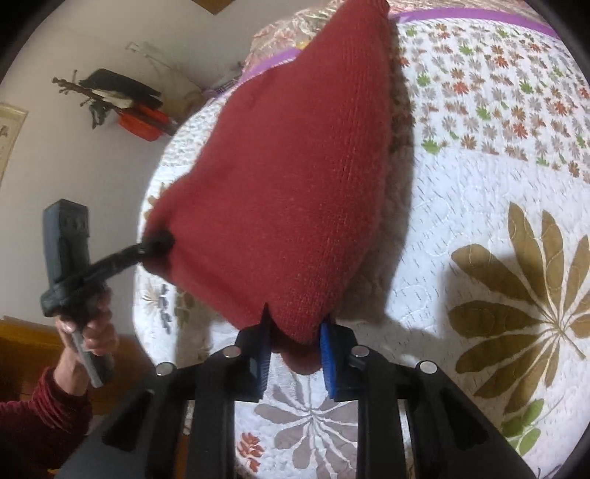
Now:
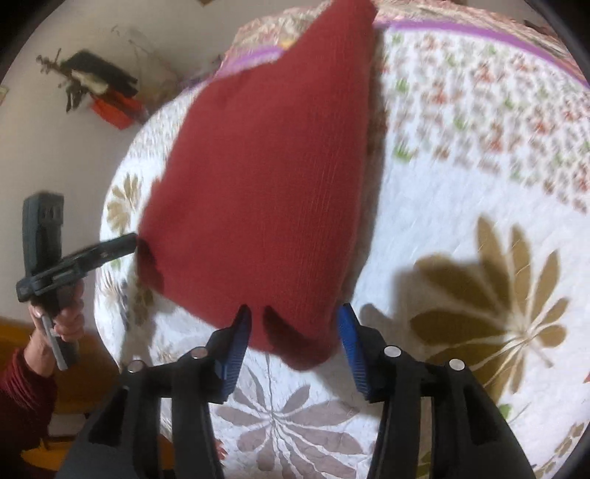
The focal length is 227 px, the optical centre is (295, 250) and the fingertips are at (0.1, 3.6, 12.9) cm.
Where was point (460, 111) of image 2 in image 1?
[481, 98]
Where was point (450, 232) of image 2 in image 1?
[483, 222]
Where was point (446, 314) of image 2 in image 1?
[482, 306]
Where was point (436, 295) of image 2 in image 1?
[472, 287]
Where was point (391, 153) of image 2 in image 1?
[420, 146]
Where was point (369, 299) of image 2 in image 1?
[407, 293]
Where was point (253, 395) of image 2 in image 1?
[292, 393]
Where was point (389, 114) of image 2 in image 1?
[414, 107]
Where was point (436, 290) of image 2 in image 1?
[472, 282]
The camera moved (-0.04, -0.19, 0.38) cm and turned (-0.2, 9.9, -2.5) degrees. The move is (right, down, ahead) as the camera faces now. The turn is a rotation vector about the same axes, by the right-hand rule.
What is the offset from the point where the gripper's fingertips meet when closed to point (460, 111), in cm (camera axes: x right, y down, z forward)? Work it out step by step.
Same point in image 1: (481, 98)
Lens distortion: too large to triangulate
Depth by eye ~ 11.5 cm
Right of the camera ~ 12.9 cm
Down from the camera ~ -10.9 cm
From the fingertips = (right, down, depth) - fingertips = (12.9, -10.9, 11.5) - (0.1, 3.6, 12.9) = (12.8, -14.5, -1.4) cm
Between the fingers? no
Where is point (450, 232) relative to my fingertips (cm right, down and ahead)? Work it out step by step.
Same point in image 1: (483, 222)
Lens distortion: too large to triangulate
Depth by eye ~ 12.1 cm
Right of the camera ~ 10.1 cm
Down from the camera ~ -1.1 cm
From the fingertips = (right, down, depth) - fingertips = (10.1, -1.1, 12.1) - (0.1, 3.6, 12.9) = (10.0, -4.7, -0.8) cm
Between the fingers? no
